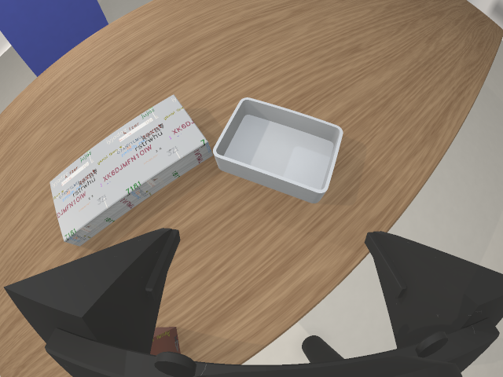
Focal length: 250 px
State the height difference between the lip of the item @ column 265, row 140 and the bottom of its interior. 23 millimeters.
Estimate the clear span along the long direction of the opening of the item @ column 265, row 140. 94 millimeters.
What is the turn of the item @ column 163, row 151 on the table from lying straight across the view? 35°.
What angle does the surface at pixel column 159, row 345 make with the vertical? 0°.
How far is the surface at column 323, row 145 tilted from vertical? 90°.
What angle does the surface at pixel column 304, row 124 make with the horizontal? 90°.
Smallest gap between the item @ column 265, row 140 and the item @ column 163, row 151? 8 millimeters.
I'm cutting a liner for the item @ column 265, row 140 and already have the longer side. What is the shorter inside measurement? 64 millimeters.
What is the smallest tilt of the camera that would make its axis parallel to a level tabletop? 69°.
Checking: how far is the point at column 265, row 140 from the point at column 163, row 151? 95 millimeters.
